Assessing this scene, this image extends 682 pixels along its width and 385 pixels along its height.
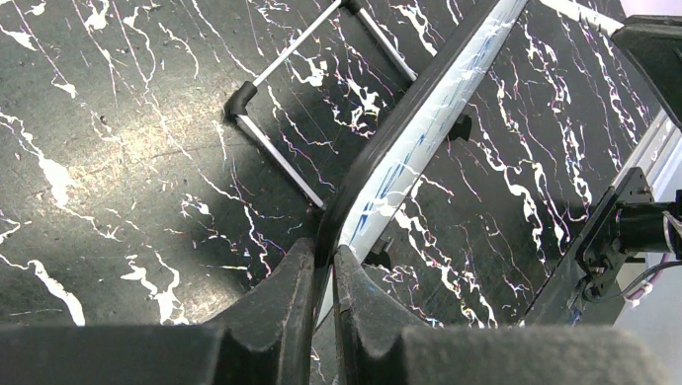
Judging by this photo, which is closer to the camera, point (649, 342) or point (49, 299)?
point (49, 299)

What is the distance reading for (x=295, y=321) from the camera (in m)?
0.079

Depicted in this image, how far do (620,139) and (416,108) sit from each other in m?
0.593

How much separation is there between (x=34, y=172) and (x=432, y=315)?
0.315 metres

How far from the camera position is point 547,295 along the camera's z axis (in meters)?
0.474

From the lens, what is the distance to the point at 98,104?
250mm

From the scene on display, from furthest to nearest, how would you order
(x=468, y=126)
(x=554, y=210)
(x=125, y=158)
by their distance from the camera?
(x=554, y=210) > (x=468, y=126) > (x=125, y=158)

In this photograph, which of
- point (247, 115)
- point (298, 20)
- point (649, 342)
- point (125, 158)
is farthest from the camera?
point (649, 342)

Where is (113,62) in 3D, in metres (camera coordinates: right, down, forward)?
(-0.139, -0.079, 0.256)

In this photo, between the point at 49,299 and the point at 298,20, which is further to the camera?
the point at 298,20

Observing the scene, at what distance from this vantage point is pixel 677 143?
2.258 ft

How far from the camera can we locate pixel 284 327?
0.074m

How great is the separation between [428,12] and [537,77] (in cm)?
17.1

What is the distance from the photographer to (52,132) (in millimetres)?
236

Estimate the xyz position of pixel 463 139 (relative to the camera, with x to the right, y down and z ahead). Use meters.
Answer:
(0.118, -0.051, 0.419)

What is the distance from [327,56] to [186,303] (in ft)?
0.697

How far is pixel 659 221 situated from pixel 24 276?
0.612 m

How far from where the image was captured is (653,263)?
59.2cm

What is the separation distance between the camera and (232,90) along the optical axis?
296mm

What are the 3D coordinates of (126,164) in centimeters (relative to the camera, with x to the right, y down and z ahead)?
(-13.1, -1.7, 25.5)

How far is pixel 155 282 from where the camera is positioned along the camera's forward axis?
0.847 feet

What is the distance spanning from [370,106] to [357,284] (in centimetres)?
27.7

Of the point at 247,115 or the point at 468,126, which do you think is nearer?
the point at 247,115
